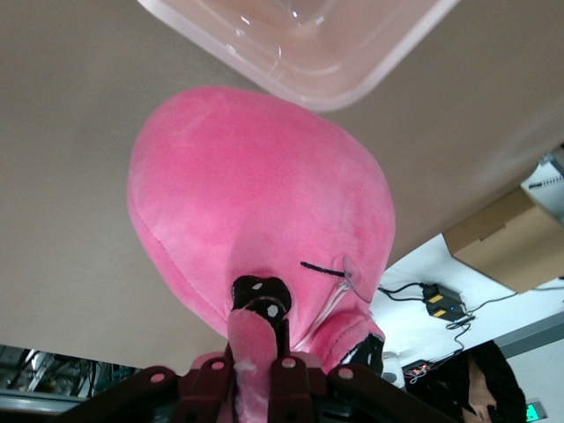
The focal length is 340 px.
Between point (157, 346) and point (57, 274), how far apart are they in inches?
15.27

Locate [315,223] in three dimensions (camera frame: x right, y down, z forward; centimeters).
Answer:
(1.7, 0.6, 18.5)

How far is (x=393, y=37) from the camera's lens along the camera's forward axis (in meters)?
0.284

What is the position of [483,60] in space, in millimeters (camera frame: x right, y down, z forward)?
(257, -197, 435)

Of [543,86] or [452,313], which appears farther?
[452,313]

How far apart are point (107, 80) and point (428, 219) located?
576 millimetres

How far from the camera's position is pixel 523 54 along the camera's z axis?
43.3 centimetres

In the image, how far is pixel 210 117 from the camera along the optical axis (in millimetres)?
219

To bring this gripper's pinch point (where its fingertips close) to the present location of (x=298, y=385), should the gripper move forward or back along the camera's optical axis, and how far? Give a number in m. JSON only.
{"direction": "back", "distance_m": 0.063}

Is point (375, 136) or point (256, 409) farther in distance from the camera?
point (375, 136)

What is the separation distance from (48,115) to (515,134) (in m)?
0.673

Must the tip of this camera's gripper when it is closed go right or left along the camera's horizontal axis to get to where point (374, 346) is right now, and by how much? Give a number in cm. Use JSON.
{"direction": "right", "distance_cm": 5.7}

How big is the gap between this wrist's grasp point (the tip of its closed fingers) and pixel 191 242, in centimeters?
6.3

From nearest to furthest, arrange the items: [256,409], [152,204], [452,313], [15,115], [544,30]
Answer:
[256,409], [152,204], [544,30], [15,115], [452,313]

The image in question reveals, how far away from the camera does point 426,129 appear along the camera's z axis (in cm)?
50.3

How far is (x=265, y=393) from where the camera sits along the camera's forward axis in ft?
0.357

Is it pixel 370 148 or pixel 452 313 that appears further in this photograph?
pixel 452 313

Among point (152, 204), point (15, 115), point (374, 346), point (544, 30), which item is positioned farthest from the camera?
point (15, 115)

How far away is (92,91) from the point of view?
0.428 m

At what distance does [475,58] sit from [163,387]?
0.500 m

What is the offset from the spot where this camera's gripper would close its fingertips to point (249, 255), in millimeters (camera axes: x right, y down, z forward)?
(-7, -38, 13)

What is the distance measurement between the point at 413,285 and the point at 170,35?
73.9 cm

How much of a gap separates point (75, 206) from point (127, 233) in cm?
9.7

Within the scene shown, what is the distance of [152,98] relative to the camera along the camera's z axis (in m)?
0.441

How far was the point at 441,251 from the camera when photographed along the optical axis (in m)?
0.746

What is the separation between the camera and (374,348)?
0.576 ft

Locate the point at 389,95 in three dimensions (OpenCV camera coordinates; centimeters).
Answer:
(14.3, -15.9, 46.1)
